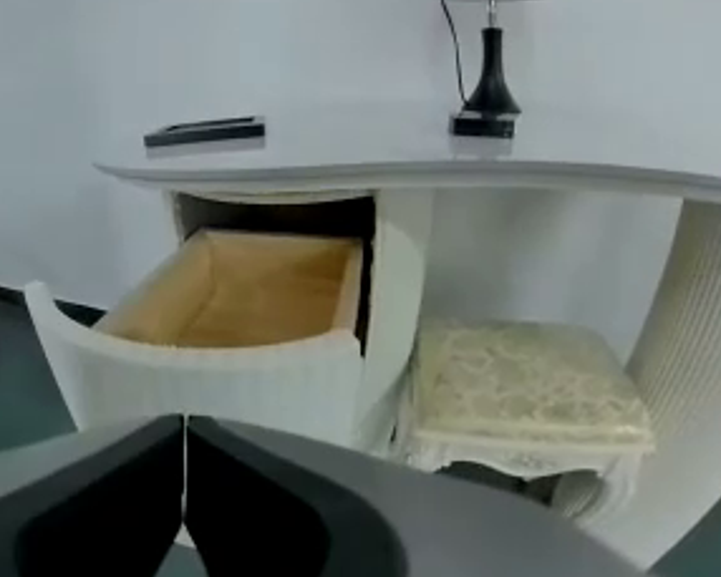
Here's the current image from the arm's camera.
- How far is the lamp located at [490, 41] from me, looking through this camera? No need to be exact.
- ~24 in
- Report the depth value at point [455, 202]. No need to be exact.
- ~35 in
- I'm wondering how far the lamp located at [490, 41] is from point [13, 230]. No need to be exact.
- ~64 in
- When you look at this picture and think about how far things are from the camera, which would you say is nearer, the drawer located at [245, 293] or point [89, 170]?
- The drawer located at [245, 293]
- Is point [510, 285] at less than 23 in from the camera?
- Nope
